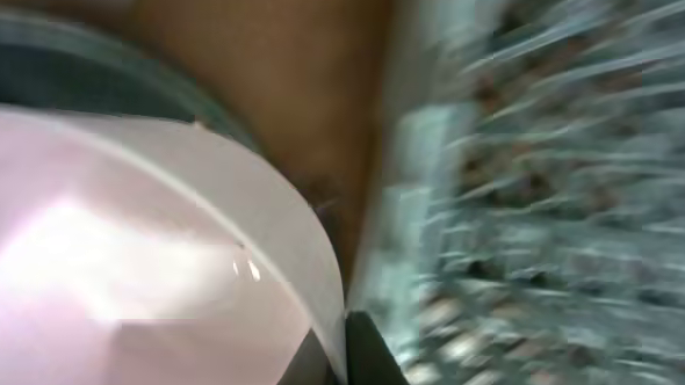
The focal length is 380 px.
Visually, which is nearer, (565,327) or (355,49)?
(355,49)

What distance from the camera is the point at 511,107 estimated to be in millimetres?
251

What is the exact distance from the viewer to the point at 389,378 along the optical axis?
2.38 inches

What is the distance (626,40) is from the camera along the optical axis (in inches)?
9.82

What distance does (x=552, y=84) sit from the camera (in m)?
0.251

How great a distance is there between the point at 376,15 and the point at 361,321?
219 millimetres

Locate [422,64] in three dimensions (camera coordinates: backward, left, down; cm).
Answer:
(-21.9, -4.6, -7.5)

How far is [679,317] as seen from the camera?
0.292 meters

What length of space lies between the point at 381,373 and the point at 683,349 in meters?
0.366

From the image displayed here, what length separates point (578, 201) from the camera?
0.269 meters

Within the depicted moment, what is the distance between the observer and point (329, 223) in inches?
10.36

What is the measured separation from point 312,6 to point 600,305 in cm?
30.3

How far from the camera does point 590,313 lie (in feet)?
0.942

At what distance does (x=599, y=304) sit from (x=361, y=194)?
203 millimetres

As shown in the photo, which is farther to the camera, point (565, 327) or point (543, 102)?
point (565, 327)

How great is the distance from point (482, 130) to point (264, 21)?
159 millimetres

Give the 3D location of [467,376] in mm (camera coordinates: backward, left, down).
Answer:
(-287, -96, 141)

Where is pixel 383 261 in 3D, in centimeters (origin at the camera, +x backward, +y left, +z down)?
(-23.1, -2.5, 4.2)

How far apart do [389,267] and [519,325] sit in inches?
5.15

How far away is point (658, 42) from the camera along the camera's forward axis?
25.1 centimetres
